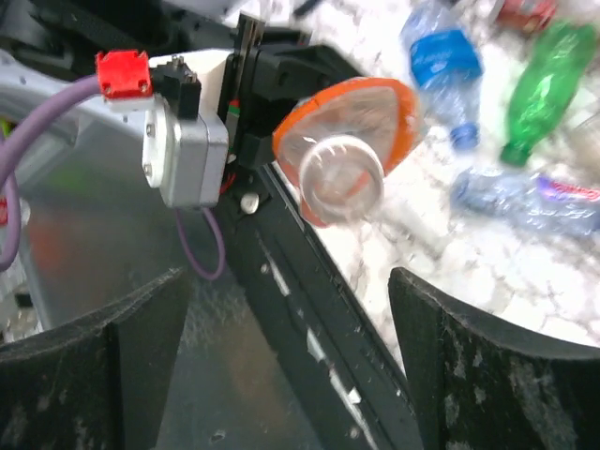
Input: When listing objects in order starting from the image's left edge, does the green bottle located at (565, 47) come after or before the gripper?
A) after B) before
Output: A
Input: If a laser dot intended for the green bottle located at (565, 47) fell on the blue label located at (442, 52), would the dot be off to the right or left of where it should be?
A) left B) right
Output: A
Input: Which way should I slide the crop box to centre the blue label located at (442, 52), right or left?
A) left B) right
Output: B
